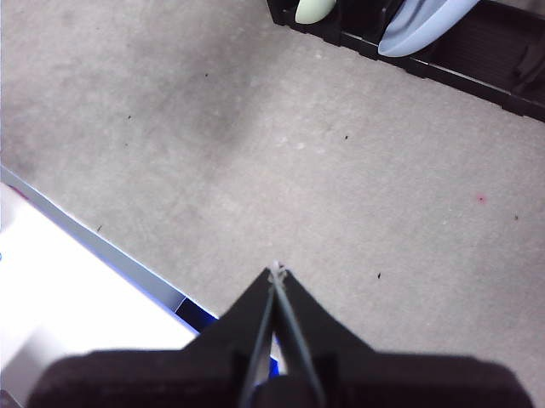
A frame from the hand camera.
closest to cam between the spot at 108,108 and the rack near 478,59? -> rack near 478,59
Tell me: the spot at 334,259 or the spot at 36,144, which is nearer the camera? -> spot at 334,259
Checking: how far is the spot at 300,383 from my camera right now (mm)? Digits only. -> 73
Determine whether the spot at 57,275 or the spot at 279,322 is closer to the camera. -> spot at 279,322
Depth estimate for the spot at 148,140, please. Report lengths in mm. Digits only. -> 512
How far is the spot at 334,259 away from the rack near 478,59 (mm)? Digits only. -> 283
